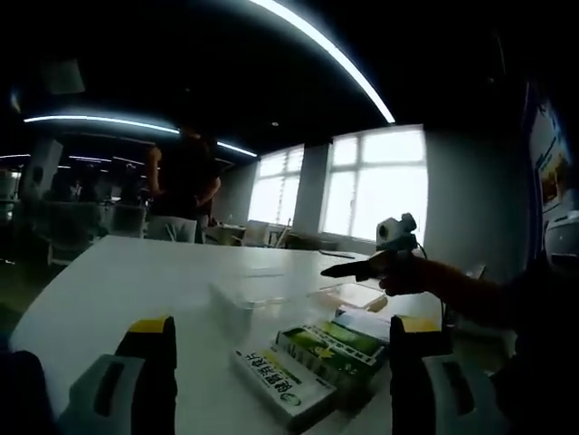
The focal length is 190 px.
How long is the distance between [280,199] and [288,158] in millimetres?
916

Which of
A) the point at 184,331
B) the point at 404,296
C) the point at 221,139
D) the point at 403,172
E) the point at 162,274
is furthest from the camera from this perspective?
the point at 221,139

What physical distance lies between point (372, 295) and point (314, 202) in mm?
2729

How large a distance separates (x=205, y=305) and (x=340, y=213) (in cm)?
269.3

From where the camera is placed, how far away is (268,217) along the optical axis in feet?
13.310

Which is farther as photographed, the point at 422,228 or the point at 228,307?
the point at 422,228

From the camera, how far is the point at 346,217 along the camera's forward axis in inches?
107.67

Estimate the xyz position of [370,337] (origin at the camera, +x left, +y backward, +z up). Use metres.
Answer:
(-0.137, -0.254, -0.177)

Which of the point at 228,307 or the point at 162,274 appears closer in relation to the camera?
the point at 228,307

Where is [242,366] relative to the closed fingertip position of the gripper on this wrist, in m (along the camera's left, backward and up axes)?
(0.047, -0.042, -0.100)

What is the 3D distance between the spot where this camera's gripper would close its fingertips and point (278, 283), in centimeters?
50.0

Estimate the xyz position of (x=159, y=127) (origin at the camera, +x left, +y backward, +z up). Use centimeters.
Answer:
(276.3, -302.7, 221.4)

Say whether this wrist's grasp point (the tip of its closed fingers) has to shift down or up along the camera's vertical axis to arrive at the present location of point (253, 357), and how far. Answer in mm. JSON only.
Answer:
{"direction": "down", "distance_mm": 99}

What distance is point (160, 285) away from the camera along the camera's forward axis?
37.8cm

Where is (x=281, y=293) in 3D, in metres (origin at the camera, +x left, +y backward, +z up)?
(0.014, -0.514, -0.178)

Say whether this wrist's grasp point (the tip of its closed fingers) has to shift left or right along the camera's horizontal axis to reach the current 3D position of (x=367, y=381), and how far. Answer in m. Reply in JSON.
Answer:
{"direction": "right", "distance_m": 0.099}

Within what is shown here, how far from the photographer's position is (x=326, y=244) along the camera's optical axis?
278.4 centimetres

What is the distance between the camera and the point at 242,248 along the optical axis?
118.2 cm

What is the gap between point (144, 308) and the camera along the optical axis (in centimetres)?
25.8

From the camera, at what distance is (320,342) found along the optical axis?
0.676 ft

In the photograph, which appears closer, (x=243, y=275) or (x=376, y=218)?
(x=243, y=275)

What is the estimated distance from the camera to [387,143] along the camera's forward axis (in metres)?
2.255

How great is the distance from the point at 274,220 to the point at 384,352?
372.8 cm

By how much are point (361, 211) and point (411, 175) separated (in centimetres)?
88.9

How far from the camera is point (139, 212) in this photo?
197.8 cm

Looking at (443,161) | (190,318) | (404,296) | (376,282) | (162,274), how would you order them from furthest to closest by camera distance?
(443,161) > (376,282) > (404,296) > (162,274) > (190,318)

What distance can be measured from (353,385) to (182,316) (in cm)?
29.4
